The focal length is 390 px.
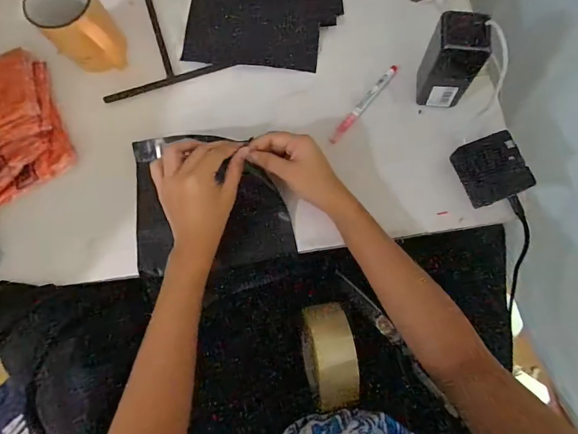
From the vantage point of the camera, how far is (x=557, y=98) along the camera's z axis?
65.8 centimetres

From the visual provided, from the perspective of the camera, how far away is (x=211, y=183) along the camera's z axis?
41.4 centimetres

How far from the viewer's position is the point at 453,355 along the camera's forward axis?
39.0 centimetres

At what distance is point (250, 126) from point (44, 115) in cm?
25.1

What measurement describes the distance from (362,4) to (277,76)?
0.543 ft

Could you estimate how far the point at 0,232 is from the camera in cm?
51.2

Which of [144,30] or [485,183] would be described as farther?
[144,30]

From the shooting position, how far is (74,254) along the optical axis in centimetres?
50.3

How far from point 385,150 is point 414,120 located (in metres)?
0.056

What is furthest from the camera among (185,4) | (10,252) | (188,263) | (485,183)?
(185,4)

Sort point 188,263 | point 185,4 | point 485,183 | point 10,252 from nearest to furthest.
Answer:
point 188,263 → point 485,183 → point 10,252 → point 185,4

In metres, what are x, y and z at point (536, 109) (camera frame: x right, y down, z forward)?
(0.487, -0.211, 0.718)

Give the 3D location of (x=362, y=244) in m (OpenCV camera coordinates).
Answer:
(0.083, 0.029, 0.440)

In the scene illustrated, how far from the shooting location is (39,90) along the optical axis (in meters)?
0.516

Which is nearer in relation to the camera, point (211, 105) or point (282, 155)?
point (282, 155)

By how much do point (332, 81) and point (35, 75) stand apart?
383 mm

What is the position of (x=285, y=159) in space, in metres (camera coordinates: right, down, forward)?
(-0.003, -0.067, 0.449)

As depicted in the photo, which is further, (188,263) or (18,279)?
(18,279)

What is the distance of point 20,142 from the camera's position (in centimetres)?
50.5

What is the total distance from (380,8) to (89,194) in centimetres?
46.5

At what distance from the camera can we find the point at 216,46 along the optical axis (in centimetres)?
54.3

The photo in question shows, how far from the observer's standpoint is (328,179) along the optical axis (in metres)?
0.446

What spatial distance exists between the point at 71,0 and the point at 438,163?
1.609 ft
